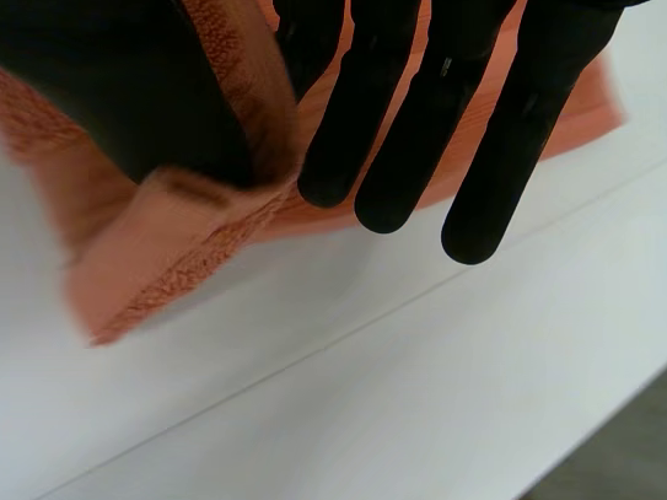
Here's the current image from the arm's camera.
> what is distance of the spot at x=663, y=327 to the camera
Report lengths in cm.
approx. 32.6 centimeters
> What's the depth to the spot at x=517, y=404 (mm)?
approx. 268 millimeters
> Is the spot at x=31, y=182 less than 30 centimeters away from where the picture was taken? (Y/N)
Y
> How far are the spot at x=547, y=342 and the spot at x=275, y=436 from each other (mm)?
approx. 164 millimeters
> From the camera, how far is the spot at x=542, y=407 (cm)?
approx. 27.7 centimeters
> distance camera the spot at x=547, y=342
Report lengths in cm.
approx. 27.7 centimeters
